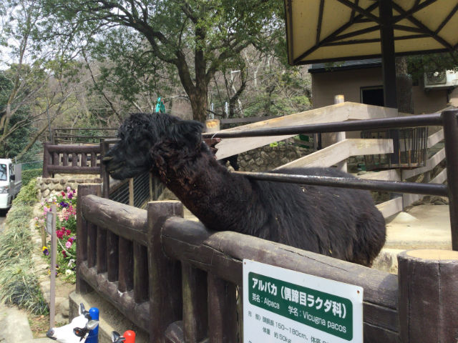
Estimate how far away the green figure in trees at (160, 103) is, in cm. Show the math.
Opposite edges: (160, 96), (160, 112)
Physical size ≈ 37.8 cm
Apparent size = 112 - 96 = 16 px
Focal length ≈ 360 px
Distance = focal length × physical size / apparent size = 360 × 37.8 / 16 = 850.5 cm
